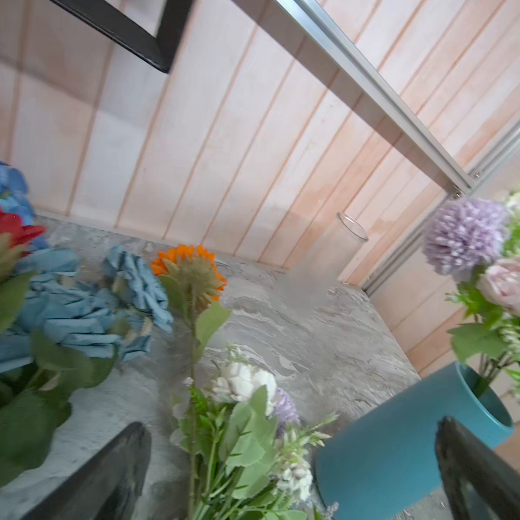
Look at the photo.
How far is the vase at (378,472) beyond where the jaws currently end, along the gripper axis?
=> about 122mm
Shift needed to aim at the vase at (378,472), excluding any forward motion?
=> right by 95mm and down by 229mm
